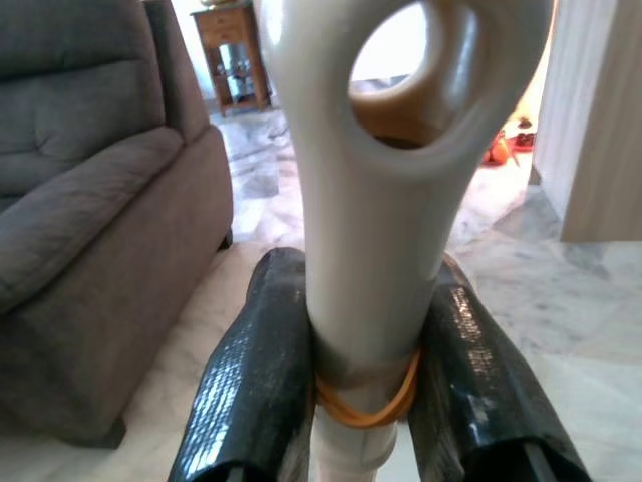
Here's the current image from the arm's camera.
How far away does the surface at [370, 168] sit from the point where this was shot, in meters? 0.072 m
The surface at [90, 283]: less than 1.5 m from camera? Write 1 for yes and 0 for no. 1
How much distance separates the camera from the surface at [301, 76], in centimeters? 6.6 cm
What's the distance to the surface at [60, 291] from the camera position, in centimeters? 79.6 cm
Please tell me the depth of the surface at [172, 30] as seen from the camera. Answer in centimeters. 113.4 cm
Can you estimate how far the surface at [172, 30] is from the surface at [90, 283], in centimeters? 74.0 cm
